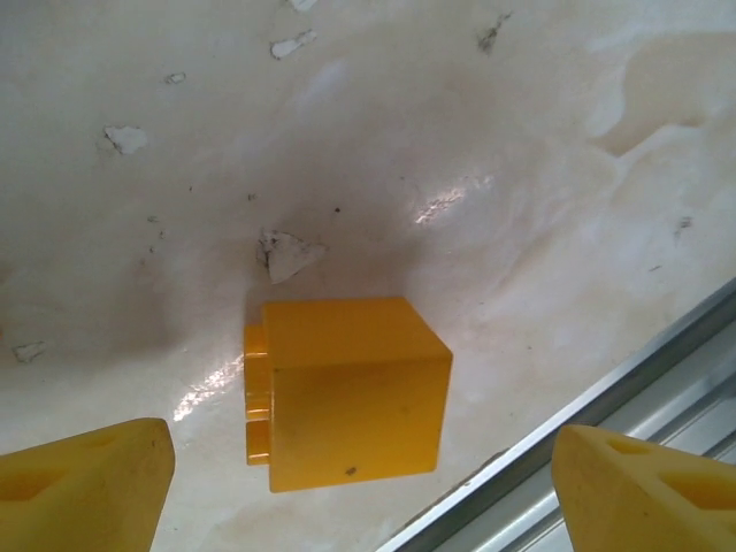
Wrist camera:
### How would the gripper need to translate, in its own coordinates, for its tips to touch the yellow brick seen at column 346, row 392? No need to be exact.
left 0 cm, then up 1 cm, then forward 0 cm

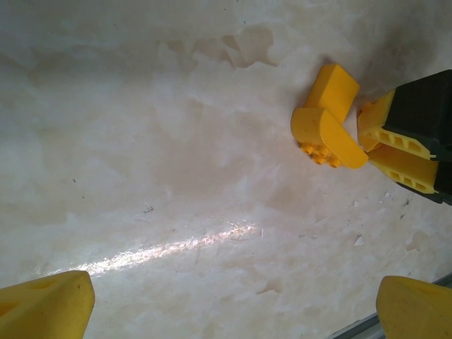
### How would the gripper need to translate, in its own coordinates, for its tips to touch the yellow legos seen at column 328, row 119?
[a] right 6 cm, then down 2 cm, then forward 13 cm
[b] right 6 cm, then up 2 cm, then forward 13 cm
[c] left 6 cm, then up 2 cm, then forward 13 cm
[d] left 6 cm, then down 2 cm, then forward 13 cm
[b]

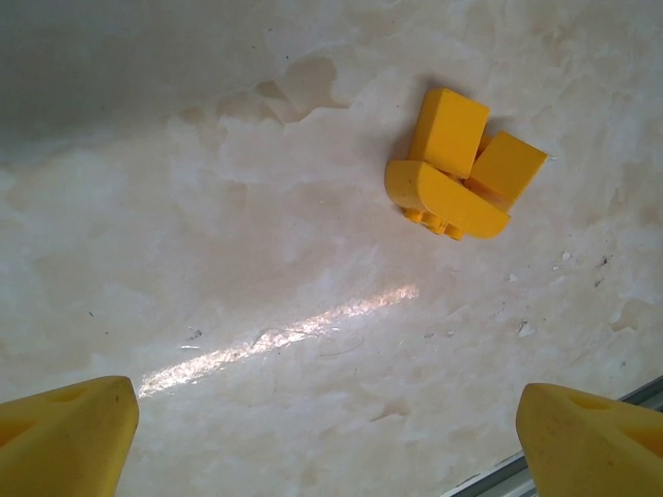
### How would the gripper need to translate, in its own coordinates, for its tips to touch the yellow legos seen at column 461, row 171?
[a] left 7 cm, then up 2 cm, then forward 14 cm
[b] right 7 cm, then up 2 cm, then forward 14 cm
[b]

